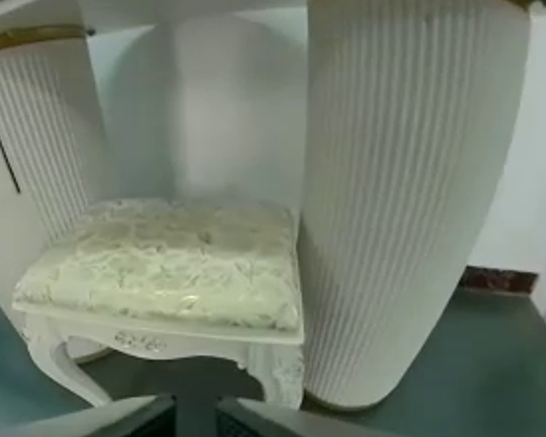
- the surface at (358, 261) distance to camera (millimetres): 414
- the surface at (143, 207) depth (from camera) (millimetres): 428
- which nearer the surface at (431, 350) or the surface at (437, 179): surface at (437, 179)
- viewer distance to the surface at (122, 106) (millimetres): 748
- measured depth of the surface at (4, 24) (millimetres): 250
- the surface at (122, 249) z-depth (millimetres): 326
